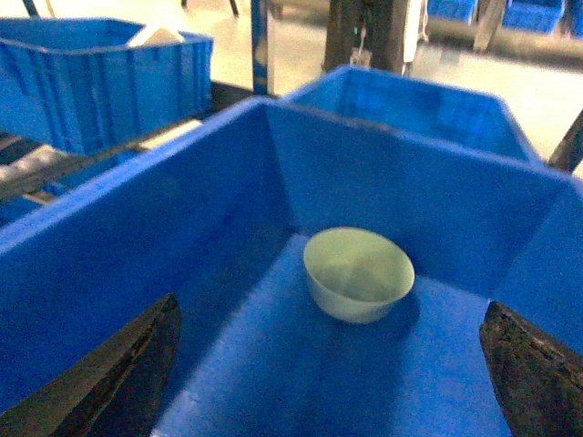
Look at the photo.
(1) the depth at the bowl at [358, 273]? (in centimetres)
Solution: 44.5
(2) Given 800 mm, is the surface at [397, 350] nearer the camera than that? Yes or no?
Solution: Yes.
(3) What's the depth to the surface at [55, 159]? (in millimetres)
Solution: 617
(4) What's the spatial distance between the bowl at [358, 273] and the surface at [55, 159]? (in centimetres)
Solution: 54.8
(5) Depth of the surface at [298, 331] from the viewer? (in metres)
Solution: 0.366
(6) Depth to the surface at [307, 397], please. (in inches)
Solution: 12.3
